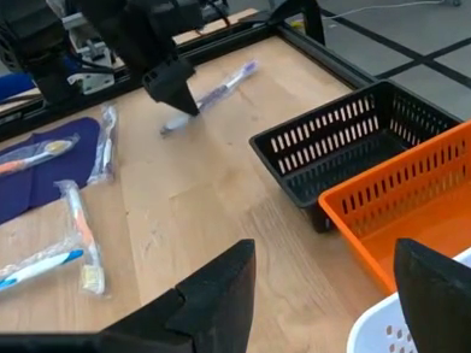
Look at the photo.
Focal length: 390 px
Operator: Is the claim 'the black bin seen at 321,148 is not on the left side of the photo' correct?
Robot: Yes.
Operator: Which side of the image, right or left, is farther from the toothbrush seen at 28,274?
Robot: Right.
